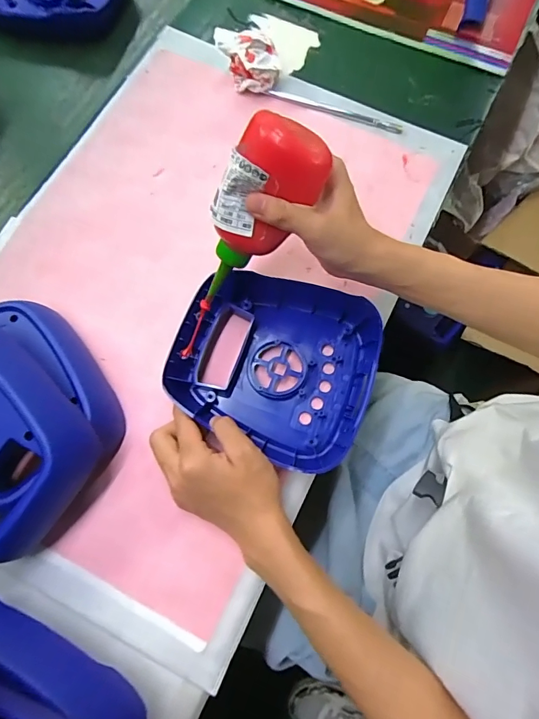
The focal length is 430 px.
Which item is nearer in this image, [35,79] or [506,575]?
[506,575]

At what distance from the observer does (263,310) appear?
43.7cm

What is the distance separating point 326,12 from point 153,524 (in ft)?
2.11

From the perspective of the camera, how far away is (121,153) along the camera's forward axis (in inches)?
19.31

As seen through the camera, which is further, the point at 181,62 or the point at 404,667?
the point at 181,62

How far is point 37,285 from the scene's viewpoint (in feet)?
1.46

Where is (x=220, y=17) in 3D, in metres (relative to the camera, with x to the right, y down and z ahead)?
(-0.063, -0.442, 0.555)

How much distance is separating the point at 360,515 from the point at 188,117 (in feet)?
1.76

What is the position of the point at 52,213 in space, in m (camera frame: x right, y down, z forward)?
(-0.234, -0.157, 0.462)

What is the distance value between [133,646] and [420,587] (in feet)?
0.84

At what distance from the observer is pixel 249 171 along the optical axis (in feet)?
0.99

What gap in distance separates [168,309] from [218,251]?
0.377ft

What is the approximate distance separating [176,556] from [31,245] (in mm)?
348

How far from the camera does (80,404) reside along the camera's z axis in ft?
1.22

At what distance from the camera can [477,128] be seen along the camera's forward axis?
513 mm

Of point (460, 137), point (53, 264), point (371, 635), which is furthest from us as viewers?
point (460, 137)

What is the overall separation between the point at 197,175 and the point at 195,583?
1.364ft

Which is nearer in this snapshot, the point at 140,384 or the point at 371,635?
the point at 371,635

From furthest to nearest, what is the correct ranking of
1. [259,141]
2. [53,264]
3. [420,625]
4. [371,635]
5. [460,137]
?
[460,137], [53,264], [420,625], [371,635], [259,141]

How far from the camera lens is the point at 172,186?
1.567 ft

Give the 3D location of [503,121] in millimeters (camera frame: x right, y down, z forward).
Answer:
(495, -504, 907)

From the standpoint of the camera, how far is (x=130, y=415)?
417 mm

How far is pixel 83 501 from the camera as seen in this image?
38.3 cm
